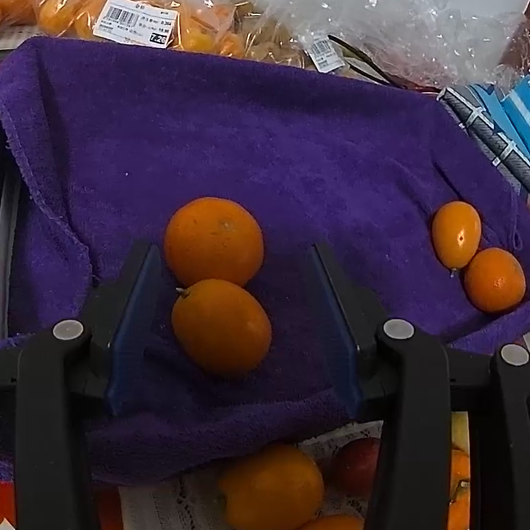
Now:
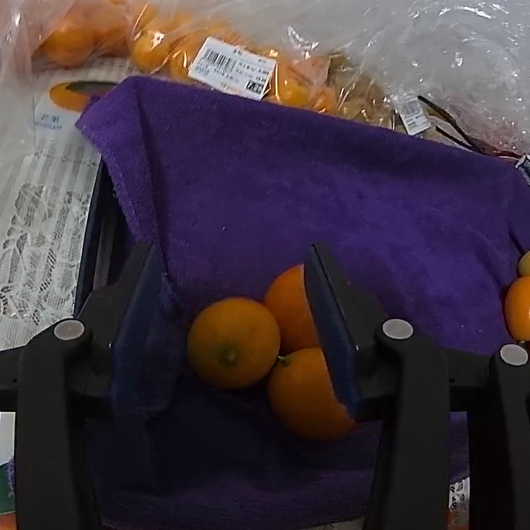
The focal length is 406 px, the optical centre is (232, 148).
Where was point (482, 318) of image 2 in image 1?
[409, 247]
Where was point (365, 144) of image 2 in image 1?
[271, 83]
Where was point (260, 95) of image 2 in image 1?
[163, 46]
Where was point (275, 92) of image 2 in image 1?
[178, 41]
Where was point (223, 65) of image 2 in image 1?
[126, 21]
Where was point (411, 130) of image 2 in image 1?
[322, 69]
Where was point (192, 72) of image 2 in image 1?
[96, 31]
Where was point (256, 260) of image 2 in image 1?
[160, 201]
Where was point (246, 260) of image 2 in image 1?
[151, 202]
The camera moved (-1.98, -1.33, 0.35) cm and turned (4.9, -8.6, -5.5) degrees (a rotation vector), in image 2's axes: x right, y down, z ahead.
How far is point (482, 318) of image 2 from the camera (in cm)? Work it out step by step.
In image 1: (409, 247)
Lens distortion: too large to triangulate
Depth: about 19.1 cm
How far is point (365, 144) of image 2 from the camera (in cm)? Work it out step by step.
In image 1: (271, 83)
Lens distortion: too large to triangulate
Depth: about 26.2 cm
